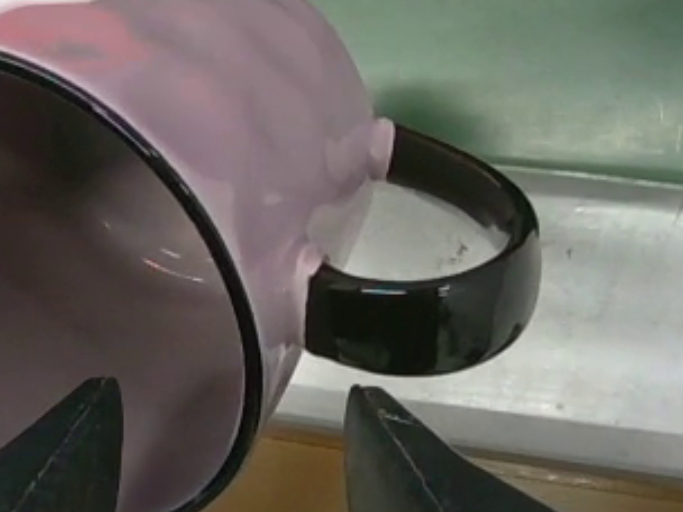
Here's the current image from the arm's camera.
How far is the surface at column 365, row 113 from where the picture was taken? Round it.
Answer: About 17 centimetres
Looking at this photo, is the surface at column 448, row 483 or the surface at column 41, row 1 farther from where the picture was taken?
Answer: The surface at column 41, row 1
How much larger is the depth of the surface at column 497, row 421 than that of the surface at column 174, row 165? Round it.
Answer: About 18 centimetres
